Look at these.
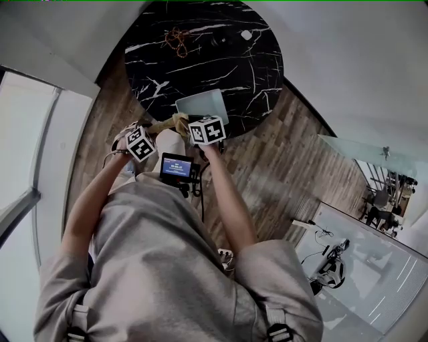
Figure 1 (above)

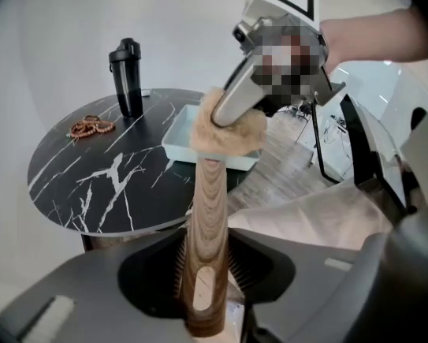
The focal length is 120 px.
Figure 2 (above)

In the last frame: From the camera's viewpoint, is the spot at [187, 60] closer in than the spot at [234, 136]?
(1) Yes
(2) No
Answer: 2
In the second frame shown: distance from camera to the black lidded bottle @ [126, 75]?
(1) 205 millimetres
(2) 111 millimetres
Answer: 1
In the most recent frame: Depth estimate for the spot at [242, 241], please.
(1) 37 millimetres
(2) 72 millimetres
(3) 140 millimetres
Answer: 2
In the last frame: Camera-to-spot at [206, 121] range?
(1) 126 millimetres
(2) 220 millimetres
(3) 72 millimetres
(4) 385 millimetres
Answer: 1
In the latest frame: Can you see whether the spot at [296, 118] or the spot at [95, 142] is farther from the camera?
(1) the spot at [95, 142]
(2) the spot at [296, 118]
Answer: 2
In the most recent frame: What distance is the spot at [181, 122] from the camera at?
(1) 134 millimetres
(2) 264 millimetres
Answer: 2
